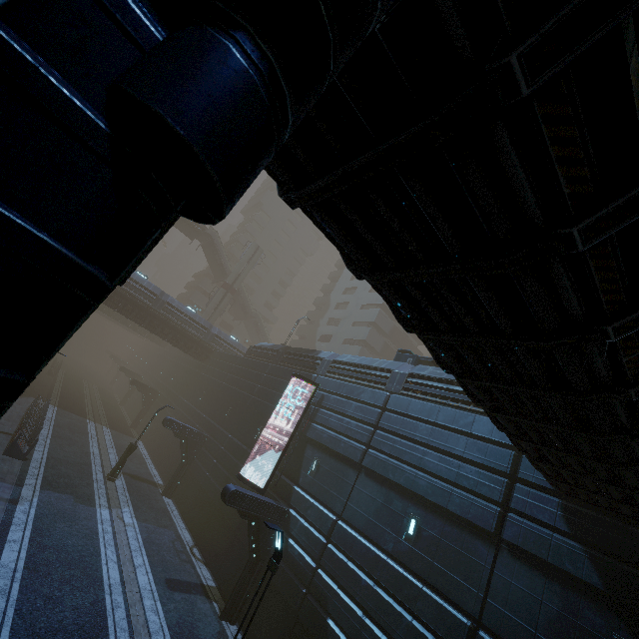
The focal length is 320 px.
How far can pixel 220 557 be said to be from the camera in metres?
17.2

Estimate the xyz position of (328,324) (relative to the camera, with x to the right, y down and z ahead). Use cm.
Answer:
(149, 86, 5019)

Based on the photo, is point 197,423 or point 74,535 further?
point 197,423

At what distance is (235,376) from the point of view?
28297 mm

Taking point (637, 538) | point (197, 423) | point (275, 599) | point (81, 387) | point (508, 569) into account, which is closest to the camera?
point (637, 538)

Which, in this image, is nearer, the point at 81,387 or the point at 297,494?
the point at 297,494

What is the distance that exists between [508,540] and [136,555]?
15.9 meters

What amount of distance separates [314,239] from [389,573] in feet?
229

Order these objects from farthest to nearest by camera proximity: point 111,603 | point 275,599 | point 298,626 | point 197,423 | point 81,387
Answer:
point 81,387
point 197,423
point 275,599
point 298,626
point 111,603

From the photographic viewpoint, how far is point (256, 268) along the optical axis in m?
66.1

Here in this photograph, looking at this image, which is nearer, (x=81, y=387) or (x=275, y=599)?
(x=275, y=599)

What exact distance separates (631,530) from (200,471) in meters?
23.0

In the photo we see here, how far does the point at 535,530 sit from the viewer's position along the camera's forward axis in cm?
927

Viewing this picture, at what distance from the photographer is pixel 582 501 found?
27.7 ft

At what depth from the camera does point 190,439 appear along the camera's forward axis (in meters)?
24.4

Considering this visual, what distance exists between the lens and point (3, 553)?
36.6ft

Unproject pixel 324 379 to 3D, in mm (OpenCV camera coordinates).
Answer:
(339, 3725, 19703)

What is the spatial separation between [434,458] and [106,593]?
13310 mm

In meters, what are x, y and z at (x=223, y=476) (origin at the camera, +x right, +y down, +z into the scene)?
(-6.30, 10.29, 20.91)

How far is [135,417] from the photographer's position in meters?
41.3

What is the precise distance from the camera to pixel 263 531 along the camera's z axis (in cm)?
1475

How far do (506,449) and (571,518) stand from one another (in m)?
2.42

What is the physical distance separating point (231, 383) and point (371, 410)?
16.0 m
